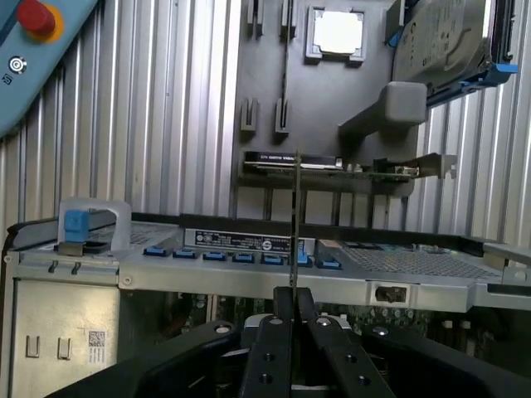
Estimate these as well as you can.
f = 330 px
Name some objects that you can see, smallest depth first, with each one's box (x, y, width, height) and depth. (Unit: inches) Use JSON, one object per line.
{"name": "metal server chassis", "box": [49, 288, 482, 110], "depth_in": 3.1}
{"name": "silver processor chip", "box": [393, 0, 103, 95], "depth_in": 10.4}
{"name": "silver processor chip", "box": [314, 11, 49, 45], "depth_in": 13.6}

